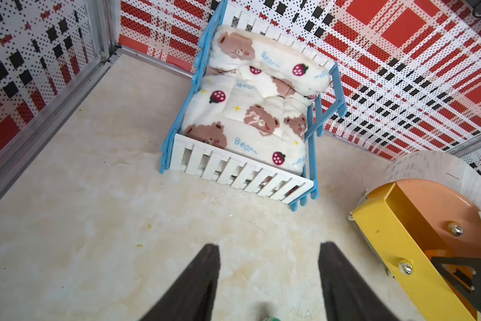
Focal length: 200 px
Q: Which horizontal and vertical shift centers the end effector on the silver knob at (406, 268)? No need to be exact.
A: 25 cm to the right and 26 cm down.
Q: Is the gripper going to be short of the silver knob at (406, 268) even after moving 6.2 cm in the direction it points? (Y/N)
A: Y
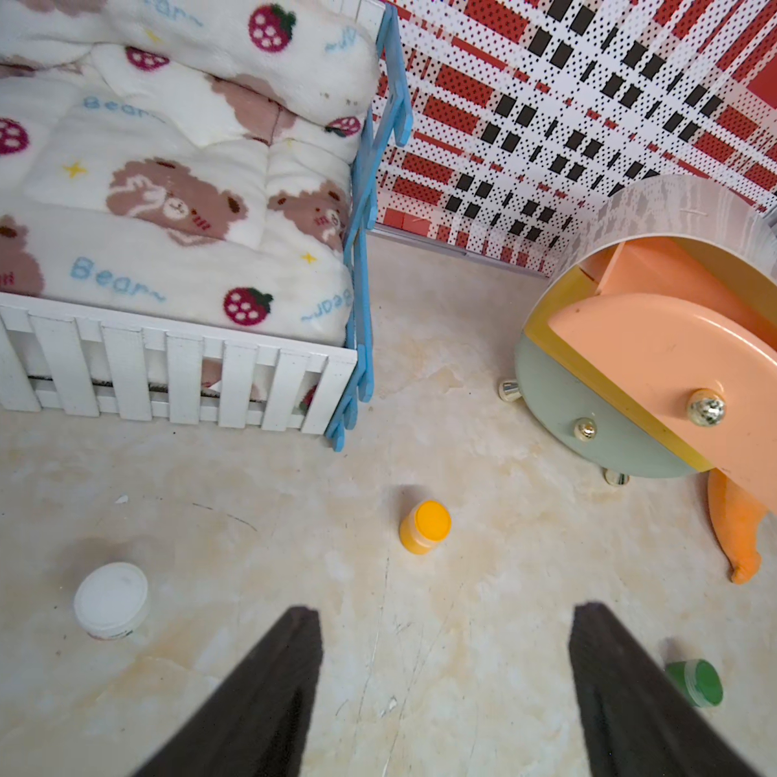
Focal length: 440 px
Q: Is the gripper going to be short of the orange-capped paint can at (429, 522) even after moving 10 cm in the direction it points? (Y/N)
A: Y
